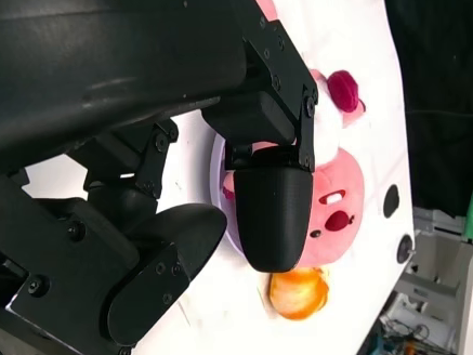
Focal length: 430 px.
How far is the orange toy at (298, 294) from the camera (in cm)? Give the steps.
True size ≈ 7.5 cm
Edge pixels: (266, 294), (328, 294)
Size in the image = 328 - 266 = 62 px
Depth = focal length · true size / size in the image = 430 · 7.5 / 62 = 52.0 cm
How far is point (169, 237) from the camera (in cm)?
11.3
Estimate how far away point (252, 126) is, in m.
0.128
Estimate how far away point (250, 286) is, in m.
0.470
